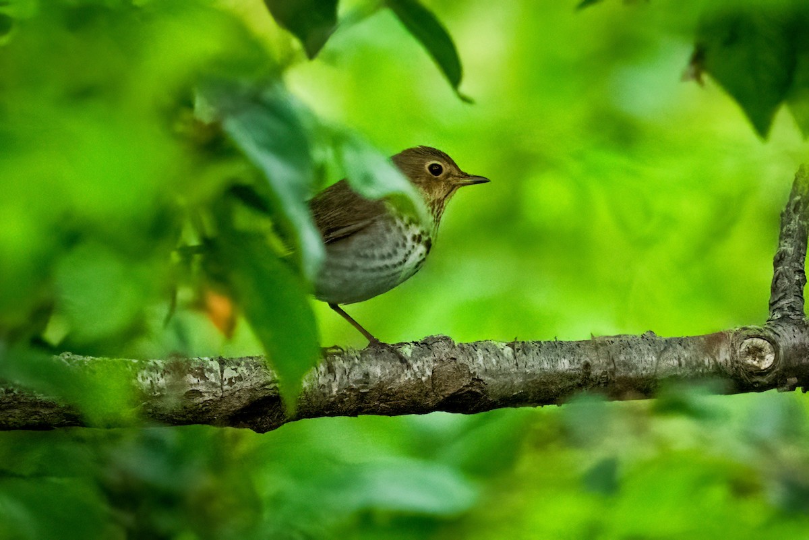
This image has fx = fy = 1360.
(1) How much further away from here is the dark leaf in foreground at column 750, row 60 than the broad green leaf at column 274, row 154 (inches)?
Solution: About 6.4 inches
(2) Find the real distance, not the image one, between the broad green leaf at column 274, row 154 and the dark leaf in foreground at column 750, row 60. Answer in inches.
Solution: About 11.4 inches
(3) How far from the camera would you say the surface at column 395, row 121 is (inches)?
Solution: About 41.2 inches
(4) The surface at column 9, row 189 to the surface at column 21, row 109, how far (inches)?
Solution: About 1.3 inches
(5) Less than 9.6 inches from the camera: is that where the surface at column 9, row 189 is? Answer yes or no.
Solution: No
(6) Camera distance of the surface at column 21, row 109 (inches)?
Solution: About 21.3 inches
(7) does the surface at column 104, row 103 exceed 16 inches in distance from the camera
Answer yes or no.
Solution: Yes
